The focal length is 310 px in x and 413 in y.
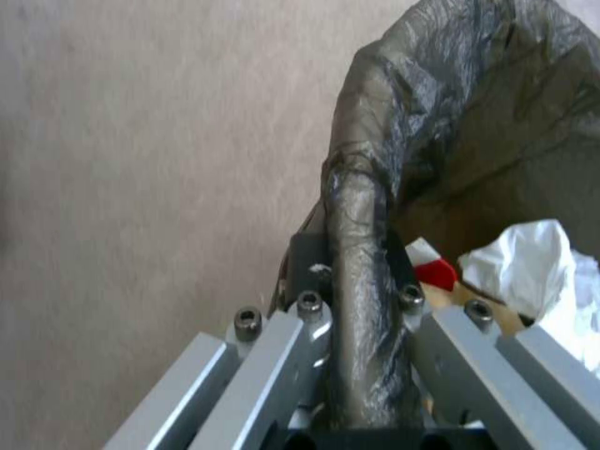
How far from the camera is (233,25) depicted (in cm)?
50.7

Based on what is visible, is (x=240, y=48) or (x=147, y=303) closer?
(x=147, y=303)

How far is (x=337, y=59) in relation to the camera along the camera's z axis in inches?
21.01

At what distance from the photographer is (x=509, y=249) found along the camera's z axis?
0.213 meters

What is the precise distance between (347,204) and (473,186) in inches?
5.55

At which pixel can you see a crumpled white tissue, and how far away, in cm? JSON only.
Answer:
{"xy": [531, 257], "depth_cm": 20.6}

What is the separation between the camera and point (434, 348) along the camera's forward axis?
3.53 inches

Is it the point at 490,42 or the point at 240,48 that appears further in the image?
the point at 240,48

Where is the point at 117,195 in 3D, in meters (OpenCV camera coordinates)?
(-0.227, -0.029, 0.373)

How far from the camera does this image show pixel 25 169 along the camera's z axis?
1.177 ft

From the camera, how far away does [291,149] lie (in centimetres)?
45.0

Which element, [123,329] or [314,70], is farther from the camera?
[314,70]

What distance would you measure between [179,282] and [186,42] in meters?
0.293

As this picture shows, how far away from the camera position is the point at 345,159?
119 mm

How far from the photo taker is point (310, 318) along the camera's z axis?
0.098 meters

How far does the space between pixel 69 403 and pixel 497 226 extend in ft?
1.319

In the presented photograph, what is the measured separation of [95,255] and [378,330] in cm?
36.4

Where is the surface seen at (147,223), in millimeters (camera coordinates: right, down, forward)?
(-187, -4, 371)

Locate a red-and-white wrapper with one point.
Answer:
(430, 266)
